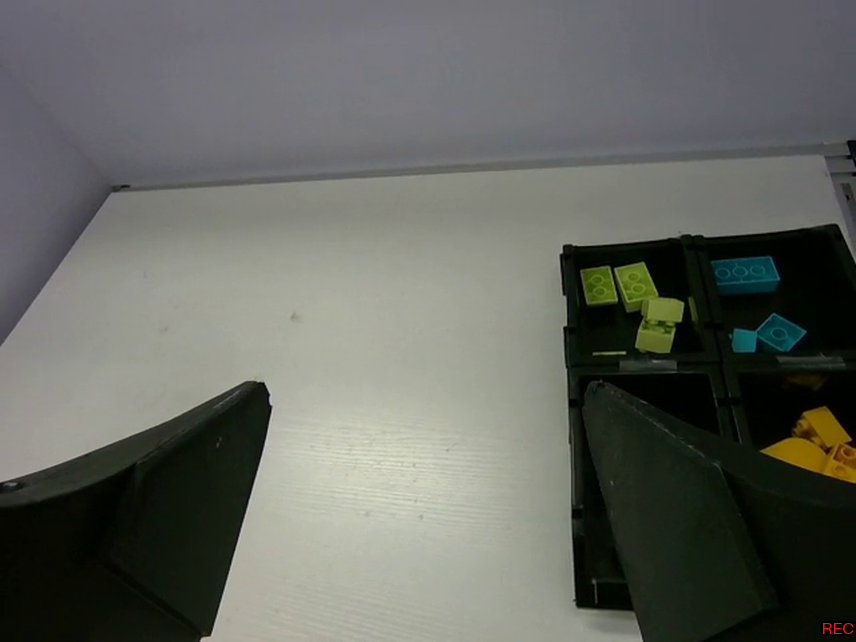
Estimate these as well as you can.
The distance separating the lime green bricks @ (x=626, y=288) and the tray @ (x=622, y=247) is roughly 43mm.
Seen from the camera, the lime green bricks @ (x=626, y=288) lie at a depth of 541mm.
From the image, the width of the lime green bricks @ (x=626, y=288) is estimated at 36mm.
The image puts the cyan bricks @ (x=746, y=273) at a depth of 519mm.
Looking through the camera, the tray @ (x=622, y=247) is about 549mm away.
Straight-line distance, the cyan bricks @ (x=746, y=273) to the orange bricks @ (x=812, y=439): 178mm.
